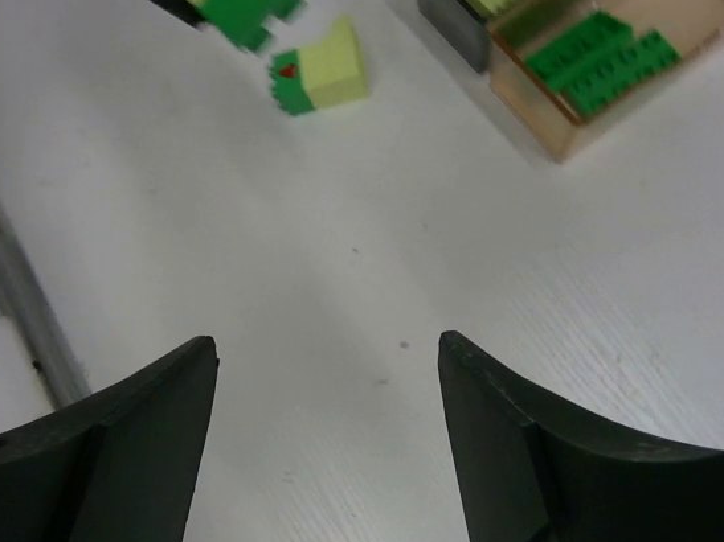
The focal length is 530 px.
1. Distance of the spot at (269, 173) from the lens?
Roughly 37.4 centimeters from the viewpoint.
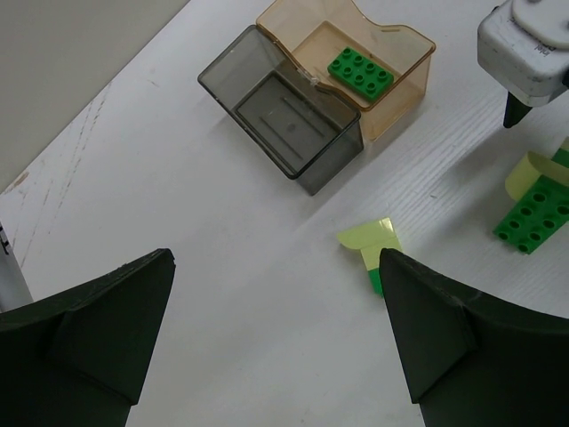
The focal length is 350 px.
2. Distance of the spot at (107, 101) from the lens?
Roughly 47.6 centimeters from the viewpoint.
